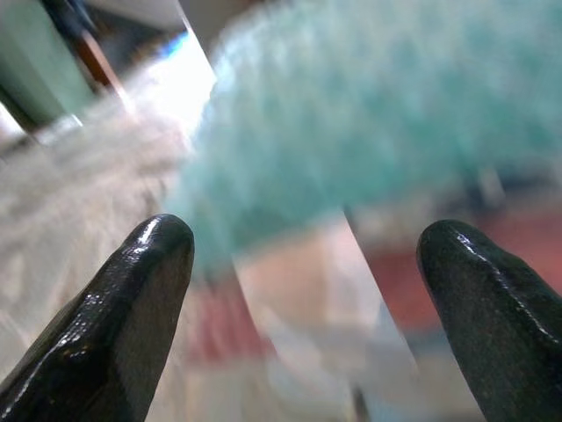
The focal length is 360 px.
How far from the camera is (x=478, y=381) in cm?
7.5

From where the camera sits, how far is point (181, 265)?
0.299ft

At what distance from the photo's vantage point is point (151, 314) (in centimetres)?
7.2

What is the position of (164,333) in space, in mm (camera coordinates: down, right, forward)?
(28, -27, 81)

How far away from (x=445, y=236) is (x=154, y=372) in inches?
2.96

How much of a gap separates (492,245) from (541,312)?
21mm

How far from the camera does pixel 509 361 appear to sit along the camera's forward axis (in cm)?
6.4

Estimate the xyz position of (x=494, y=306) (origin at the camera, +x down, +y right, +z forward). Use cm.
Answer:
(1.8, 4.0, 6.7)

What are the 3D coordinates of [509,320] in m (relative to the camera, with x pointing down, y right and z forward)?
(0.019, 0.040, 0.063)

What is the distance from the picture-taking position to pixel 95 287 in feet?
0.218

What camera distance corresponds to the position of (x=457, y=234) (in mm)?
87

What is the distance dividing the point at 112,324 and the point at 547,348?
2.82 inches

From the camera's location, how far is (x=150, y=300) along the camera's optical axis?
72mm

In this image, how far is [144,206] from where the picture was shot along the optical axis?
973mm

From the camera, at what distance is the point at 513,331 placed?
0.203ft
